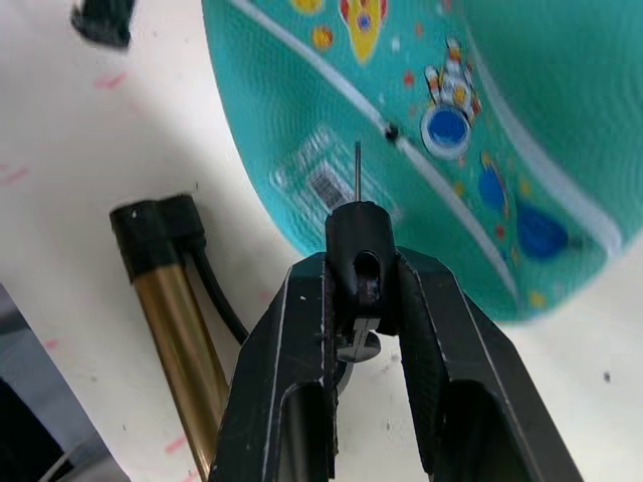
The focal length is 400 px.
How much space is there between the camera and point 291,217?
17.1 centimetres

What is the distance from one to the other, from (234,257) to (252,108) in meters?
0.10

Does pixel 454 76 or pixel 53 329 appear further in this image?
pixel 53 329

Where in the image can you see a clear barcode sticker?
[319, 181]

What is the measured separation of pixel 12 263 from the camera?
0.823ft

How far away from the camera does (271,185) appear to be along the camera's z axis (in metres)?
0.17

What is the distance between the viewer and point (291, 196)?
6.71 inches

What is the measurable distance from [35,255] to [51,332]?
51 millimetres

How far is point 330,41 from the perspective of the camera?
14.8cm

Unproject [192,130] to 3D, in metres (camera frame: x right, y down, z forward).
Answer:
(-0.082, -0.069, 0.249)

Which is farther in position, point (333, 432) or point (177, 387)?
point (177, 387)

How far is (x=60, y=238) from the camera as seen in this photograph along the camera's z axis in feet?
0.82

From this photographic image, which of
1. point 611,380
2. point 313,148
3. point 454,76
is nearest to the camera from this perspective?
point 454,76

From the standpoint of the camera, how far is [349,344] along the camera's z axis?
9.3 centimetres

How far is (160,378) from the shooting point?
0.23m

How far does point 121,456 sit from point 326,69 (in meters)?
0.24

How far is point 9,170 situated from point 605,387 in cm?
38.6

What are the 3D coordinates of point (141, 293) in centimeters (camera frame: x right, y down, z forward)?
(-10.2, 3.1, 22.1)
